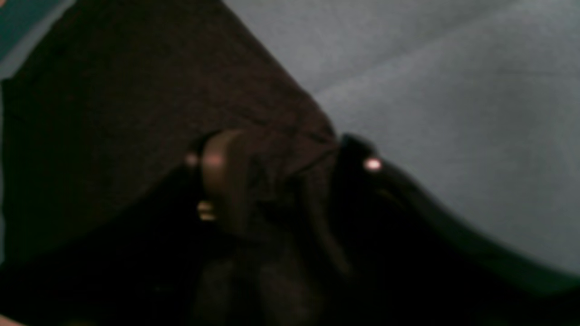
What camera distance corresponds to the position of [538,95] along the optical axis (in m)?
0.11

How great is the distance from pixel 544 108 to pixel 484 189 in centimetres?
4.4

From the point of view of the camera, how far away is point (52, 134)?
136mm

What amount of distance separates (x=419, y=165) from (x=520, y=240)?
4.8 centimetres

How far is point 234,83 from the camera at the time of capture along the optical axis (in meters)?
0.12

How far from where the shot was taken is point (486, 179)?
0.10 m

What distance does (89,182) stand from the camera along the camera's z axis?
5.02 inches

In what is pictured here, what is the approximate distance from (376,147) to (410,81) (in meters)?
0.04

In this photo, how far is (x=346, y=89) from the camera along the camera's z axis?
0.12 m

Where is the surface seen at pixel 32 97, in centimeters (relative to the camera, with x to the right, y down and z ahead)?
(-15.1, -3.8, 14.2)

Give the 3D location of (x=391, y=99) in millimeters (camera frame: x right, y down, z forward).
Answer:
(48, -31, 119)

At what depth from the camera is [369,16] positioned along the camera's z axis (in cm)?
12.7

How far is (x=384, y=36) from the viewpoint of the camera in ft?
0.41

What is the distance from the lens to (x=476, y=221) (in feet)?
0.34

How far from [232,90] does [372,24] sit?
79 millimetres

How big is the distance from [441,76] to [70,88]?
0.643 feet

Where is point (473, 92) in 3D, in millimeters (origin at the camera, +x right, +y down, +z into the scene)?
(82, -32, 112)

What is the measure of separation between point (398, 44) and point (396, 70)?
14 mm
